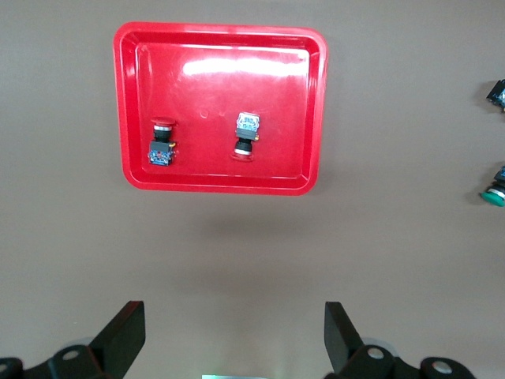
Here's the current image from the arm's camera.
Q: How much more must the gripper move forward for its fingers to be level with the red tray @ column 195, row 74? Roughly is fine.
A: Still 36cm.
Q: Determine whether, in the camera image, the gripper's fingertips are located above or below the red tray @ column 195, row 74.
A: In the camera image, the gripper's fingertips are below the red tray @ column 195, row 74.
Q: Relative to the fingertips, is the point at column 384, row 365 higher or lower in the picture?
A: In the picture, the point at column 384, row 365 appears lower than the fingertips.
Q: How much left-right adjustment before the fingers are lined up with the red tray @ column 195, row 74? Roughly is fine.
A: From here, 9cm to the left.
